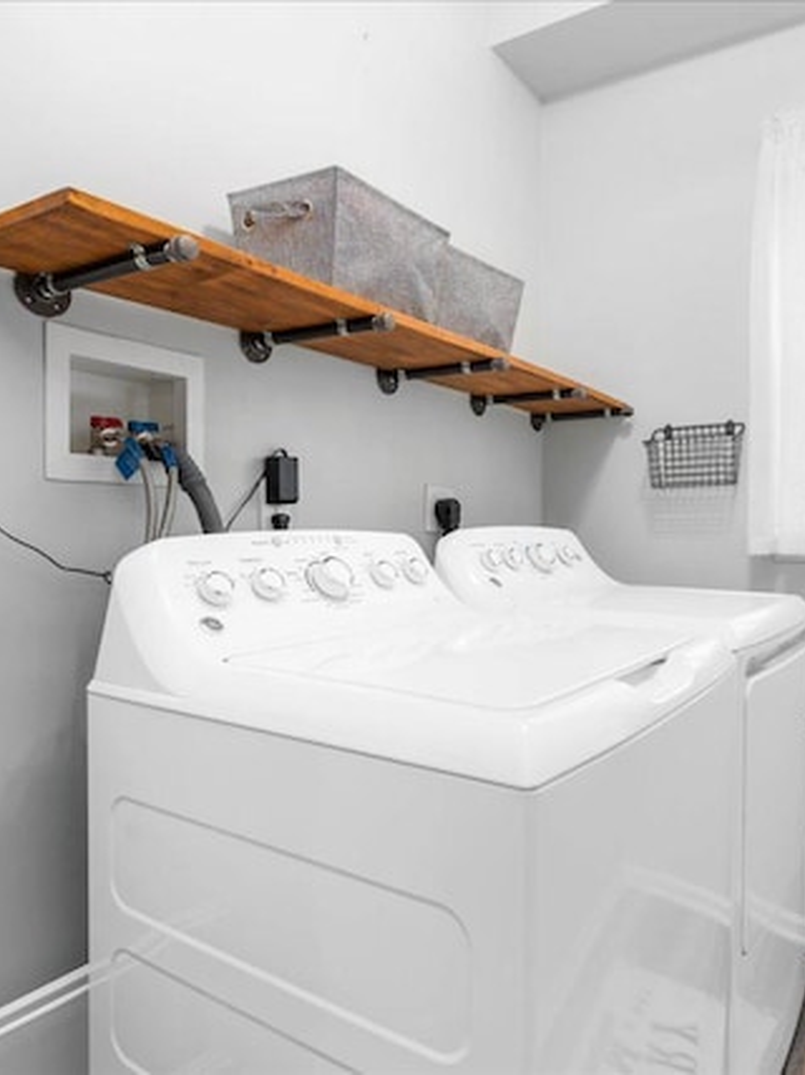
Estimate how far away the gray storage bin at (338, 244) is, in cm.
128.4
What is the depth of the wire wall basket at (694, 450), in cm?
218.0
